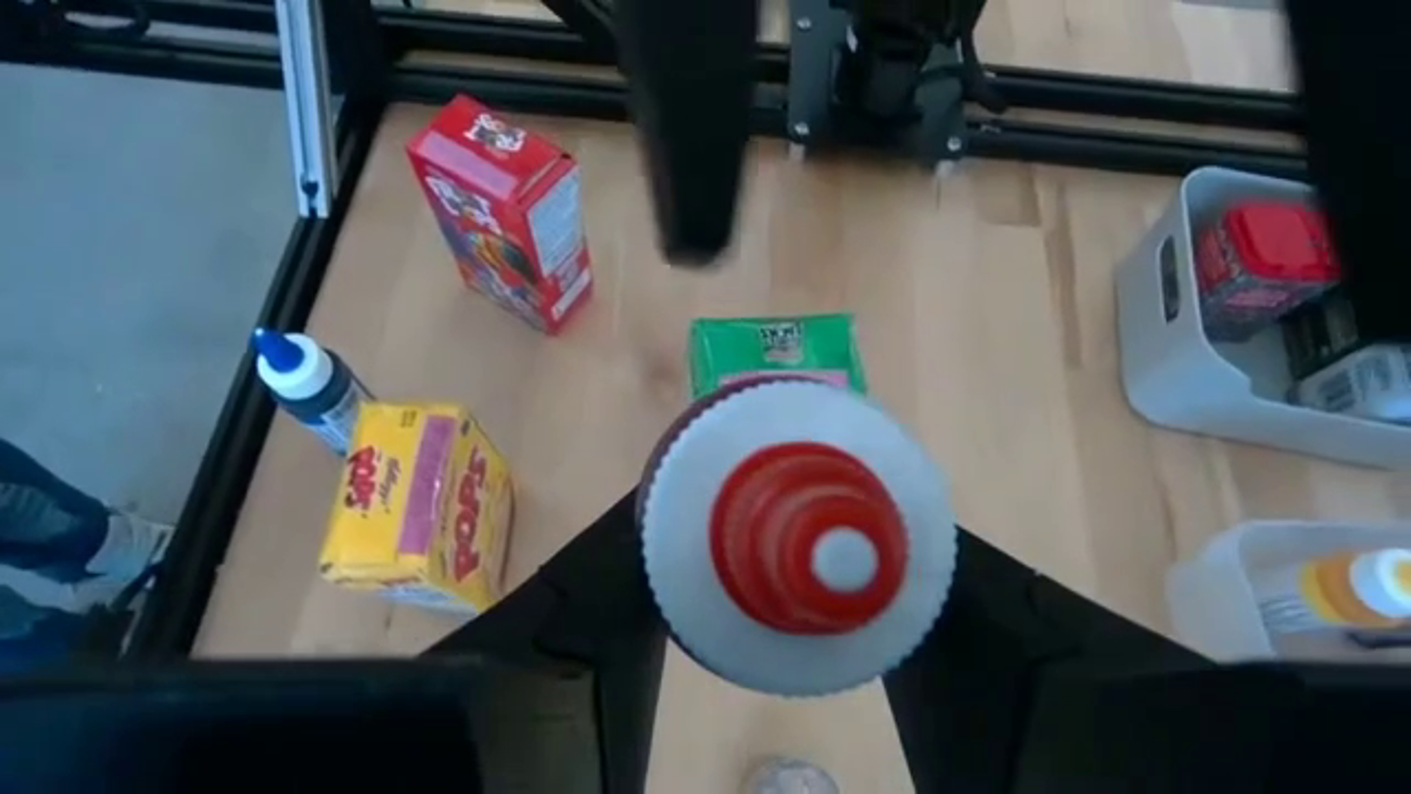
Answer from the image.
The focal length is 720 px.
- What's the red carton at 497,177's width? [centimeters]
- Something like 12.8 cm.
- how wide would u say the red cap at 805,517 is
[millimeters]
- About 15 mm, judging by the image.
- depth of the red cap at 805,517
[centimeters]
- Estimated at 5.4 cm.
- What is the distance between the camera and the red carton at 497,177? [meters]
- 0.336 m, roughly.
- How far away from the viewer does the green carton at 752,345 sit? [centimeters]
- Depth: 30.3 cm.
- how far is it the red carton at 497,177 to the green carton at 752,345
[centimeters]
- Roughly 14.7 cm in a straight line.
